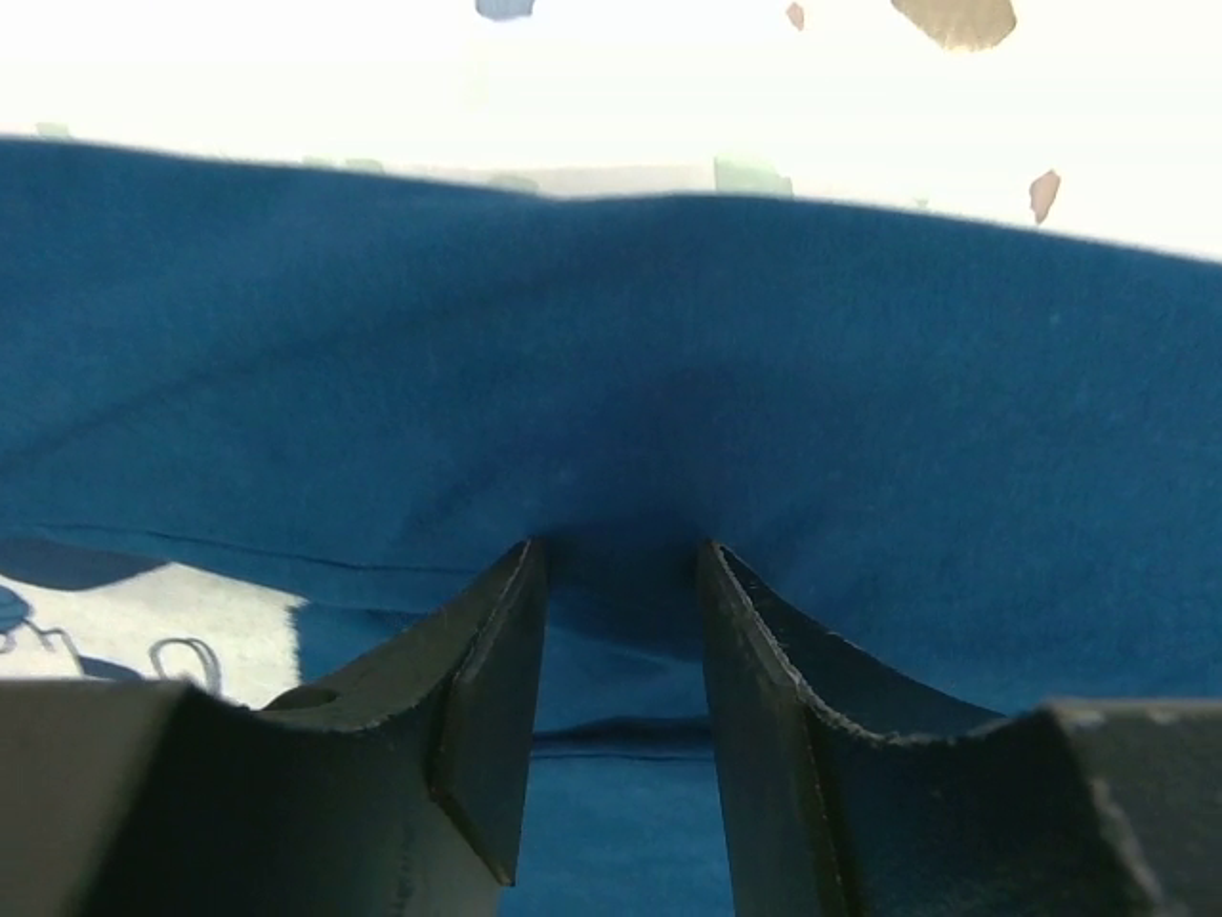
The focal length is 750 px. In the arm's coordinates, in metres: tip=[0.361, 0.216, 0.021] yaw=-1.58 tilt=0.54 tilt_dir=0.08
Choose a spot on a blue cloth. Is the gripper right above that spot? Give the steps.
Blue cloth: pixel (325, 386)
Going straight down, the gripper lands at: (619, 558)
Gap right in the image ≈ -0.054 m
Gap up in the image ≈ 0.036 m
Image right, in the arm's axes = (cos(yaw), sin(yaw)) = (cos(-1.58), sin(-1.58)) = (-0.009, -1.000)
Image up, in the arm's axes = (-sin(yaw), cos(yaw)) = (1.000, -0.009)
Move = gap right · image right + gap up · image up = -0.054 · (-0.009, -1.000) + 0.036 · (1.000, -0.009) = (0.036, 0.054) m
Target = tip + move = (0.361, 0.216) + (0.036, 0.054) = (0.397, 0.270) m
Length of the move = √(0.036² + 0.054²) = 0.065 m
Lined up (within 0.02 m)? 0.065 ≥ 0.02, so no
